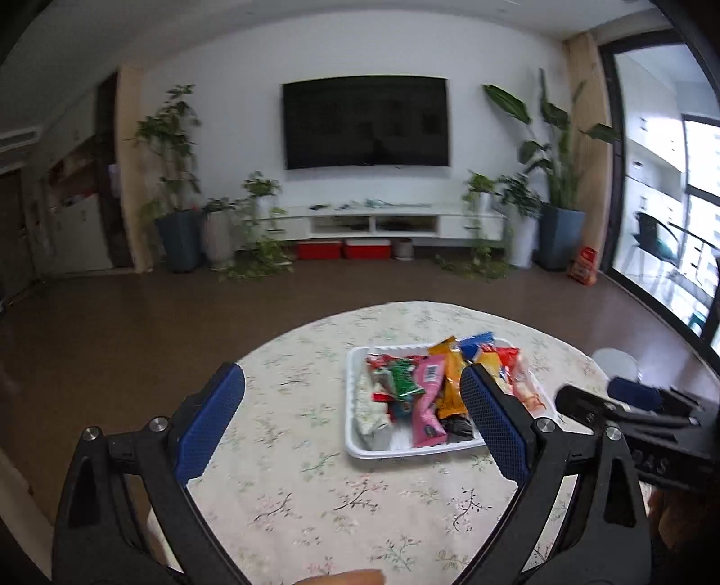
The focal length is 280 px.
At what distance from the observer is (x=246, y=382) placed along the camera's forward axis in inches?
15.25

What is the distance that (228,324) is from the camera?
145.7cm

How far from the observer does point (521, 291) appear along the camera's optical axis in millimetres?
1661

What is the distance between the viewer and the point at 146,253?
231.3 cm

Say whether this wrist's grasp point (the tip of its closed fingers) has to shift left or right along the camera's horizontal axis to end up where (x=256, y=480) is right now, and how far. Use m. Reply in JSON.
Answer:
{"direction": "left", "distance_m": 0.106}

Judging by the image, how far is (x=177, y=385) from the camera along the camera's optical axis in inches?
40.24

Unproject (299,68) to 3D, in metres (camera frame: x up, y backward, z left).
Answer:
(1.817, -1.734, 0.439)

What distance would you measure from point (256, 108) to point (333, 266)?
4.998 feet

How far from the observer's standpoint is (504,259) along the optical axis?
206.0 cm

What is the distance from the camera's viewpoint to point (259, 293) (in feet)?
5.858

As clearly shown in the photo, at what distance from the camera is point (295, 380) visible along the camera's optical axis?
0.395 m

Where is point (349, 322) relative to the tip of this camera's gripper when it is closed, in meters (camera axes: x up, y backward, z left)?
(-0.031, -0.414, 0.005)

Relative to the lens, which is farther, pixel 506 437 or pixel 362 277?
pixel 362 277

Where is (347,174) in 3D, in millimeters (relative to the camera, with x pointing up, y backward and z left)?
(927, -2136, 41)

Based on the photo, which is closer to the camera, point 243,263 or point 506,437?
point 506,437

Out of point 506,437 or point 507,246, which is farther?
point 507,246

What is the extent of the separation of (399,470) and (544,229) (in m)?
2.349

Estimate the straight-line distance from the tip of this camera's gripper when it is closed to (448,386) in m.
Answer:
0.212

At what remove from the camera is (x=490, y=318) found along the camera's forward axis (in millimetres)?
528

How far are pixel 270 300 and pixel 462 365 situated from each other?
1506mm

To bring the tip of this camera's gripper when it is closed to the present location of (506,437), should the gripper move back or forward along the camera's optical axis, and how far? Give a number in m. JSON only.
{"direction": "back", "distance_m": 0.062}

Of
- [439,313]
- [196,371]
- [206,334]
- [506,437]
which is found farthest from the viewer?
[206,334]

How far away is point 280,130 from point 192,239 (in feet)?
3.910

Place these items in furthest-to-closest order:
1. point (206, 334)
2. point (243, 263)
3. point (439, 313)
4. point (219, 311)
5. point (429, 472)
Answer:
point (243, 263) > point (219, 311) > point (206, 334) > point (439, 313) > point (429, 472)

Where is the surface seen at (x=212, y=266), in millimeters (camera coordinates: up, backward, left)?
(187, -2152, 1186)

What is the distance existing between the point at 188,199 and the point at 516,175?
286.4cm

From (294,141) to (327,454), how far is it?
7.329 feet
